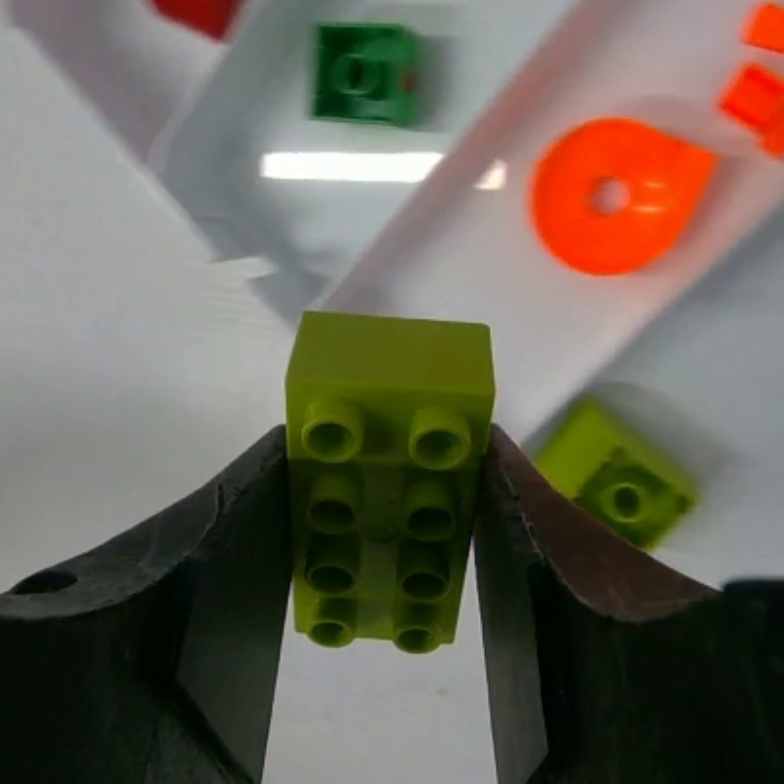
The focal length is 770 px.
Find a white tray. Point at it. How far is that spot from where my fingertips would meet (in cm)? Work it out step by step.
Where the fingertips would meet: at (384, 441), depth ≈ 14.9 cm
White tray: at (650, 47), depth ≈ 23.7 cm
Forward = object depth - fingertip depth = 23.7 - 14.9 = 8.8 cm
Right of the fingertips ≈ 8.0 cm
Down from the fingertips ≈ -11.1 cm
Straight-line distance = sqrt(forward^2 + right^2 + down^2) = sqrt(8.8^2 + 8.0^2 + (-11.1)^2) = 16.3 cm
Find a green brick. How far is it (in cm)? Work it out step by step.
Position in the image: (364, 63)
Opposite edges: (314, 74), (417, 74)
Apparent size = 417 - 314 = 103 px
Physical size ≈ 3.4 cm
Depth = focal length * physical size / apparent size = 770 * 3.4 / 103 = 25.4 cm
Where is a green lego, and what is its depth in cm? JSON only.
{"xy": [390, 397], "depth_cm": 11.6}
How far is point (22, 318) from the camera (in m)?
0.357
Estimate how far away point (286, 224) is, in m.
0.293
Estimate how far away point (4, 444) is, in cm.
37.6
